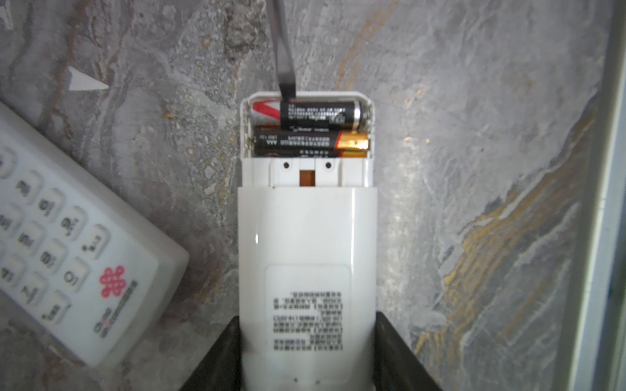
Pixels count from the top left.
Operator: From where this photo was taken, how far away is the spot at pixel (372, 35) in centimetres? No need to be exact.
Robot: 9
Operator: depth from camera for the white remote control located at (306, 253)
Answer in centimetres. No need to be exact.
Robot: 8
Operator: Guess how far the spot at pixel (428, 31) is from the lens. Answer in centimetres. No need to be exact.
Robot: 9
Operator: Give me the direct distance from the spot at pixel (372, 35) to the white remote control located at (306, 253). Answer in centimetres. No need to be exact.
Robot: 9
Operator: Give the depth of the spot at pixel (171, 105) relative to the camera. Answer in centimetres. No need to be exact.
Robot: 10
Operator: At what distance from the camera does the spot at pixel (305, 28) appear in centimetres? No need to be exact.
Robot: 9
